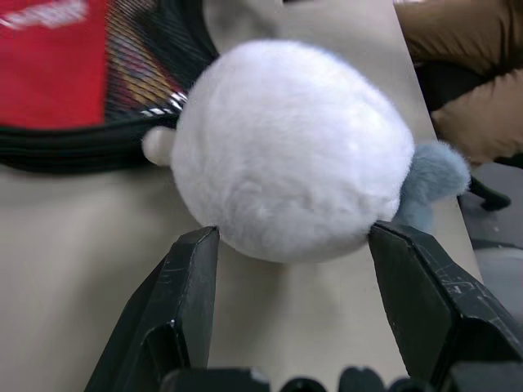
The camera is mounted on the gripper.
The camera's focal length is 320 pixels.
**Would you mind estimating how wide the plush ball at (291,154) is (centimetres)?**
Approximately 7.9 centimeters

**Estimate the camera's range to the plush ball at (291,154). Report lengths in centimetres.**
Approximately 8.9 centimeters

